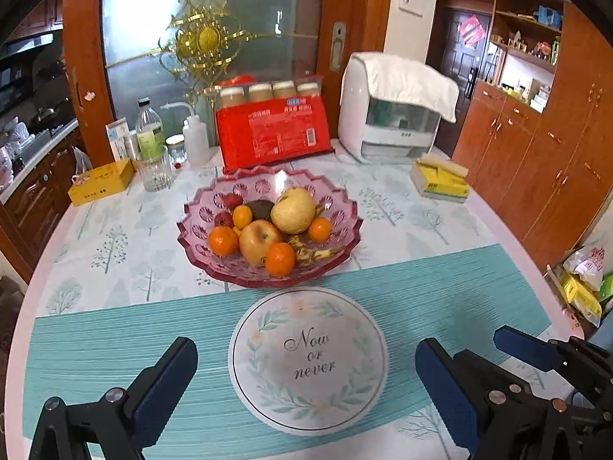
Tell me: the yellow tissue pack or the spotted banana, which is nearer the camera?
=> the spotted banana
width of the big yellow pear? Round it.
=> 6 centimeters
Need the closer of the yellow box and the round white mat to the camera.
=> the round white mat
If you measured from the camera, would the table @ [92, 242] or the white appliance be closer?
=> the table
